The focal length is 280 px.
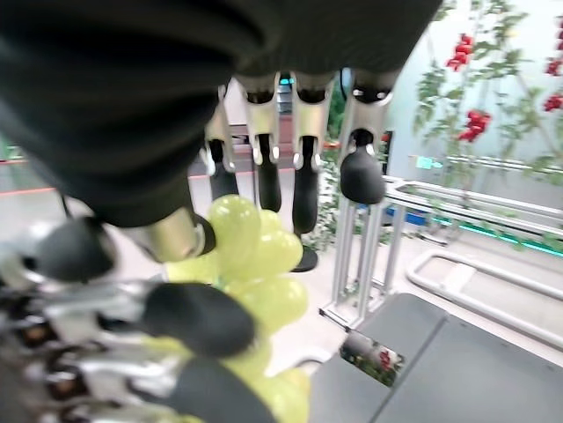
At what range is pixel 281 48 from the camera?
69mm

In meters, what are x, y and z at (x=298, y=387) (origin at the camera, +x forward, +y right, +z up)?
(0.138, 0.016, -0.080)

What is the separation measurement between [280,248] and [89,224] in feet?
0.242

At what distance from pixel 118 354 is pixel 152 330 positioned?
0.056 feet

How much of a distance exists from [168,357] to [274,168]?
114mm

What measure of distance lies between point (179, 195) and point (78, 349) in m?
0.060

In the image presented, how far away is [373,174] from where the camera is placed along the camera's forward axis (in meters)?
0.112

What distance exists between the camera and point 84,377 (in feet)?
0.288

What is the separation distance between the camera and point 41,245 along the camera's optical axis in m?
0.081

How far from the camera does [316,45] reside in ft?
0.227

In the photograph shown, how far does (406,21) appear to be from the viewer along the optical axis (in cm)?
6.8

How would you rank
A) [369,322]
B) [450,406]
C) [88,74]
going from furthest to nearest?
[369,322] > [450,406] > [88,74]

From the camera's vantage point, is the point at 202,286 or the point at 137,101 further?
the point at 202,286

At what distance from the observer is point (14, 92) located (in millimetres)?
47

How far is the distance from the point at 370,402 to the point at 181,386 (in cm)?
57.7

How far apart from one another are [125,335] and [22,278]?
3.5 centimetres

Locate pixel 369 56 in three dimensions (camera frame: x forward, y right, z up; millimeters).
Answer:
(77, 28, 46)

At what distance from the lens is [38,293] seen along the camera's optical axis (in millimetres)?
84

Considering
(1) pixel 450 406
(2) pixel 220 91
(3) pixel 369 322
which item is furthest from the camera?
(3) pixel 369 322

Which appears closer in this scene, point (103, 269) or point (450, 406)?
point (103, 269)

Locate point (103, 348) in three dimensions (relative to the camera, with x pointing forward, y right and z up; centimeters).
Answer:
(8.7, -5.1, -3.8)

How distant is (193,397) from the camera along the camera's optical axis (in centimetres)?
8.3

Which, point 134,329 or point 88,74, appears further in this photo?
point 134,329
